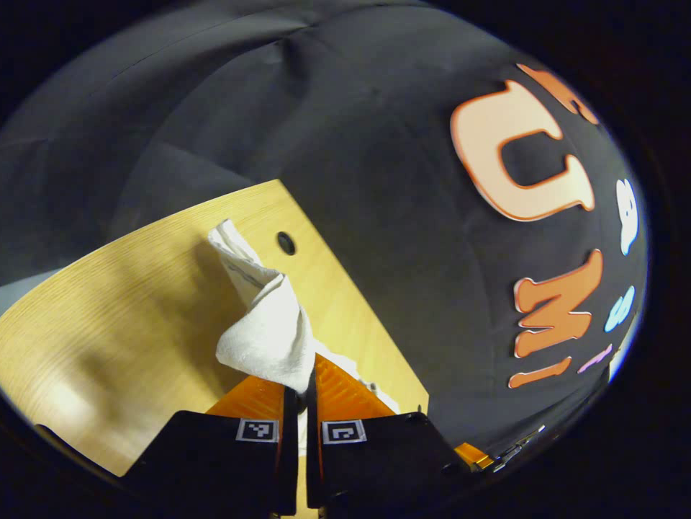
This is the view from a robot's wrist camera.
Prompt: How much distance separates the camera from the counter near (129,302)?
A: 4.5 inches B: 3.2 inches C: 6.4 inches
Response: C

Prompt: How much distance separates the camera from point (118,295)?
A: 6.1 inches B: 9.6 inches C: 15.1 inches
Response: A

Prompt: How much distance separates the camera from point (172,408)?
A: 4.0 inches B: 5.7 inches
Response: B

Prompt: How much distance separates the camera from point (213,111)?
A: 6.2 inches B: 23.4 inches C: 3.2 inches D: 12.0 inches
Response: D

